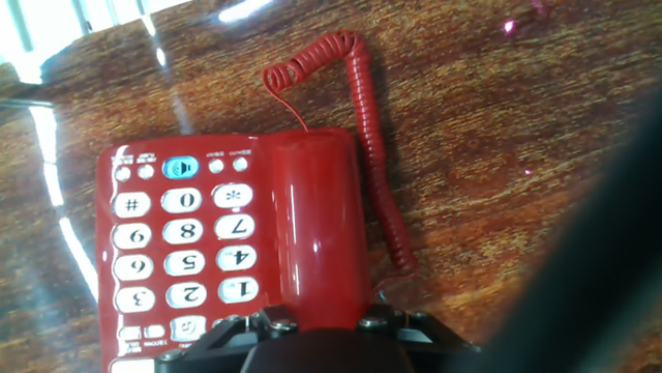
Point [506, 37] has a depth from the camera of 30.7 cm.
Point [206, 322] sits 27.0 cm from the camera.
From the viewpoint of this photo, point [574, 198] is 31.7 cm away.
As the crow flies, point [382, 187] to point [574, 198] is 13.2 cm.
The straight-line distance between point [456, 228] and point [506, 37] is 13.0 cm.
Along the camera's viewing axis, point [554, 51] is 30.8 cm out.
